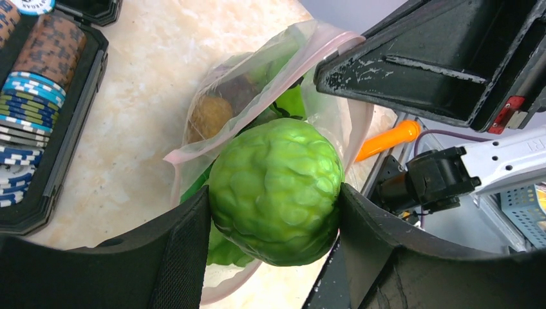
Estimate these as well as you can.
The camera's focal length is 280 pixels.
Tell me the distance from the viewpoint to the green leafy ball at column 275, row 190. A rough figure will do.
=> Close to 11 cm.
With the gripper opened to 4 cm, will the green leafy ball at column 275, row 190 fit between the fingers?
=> No.
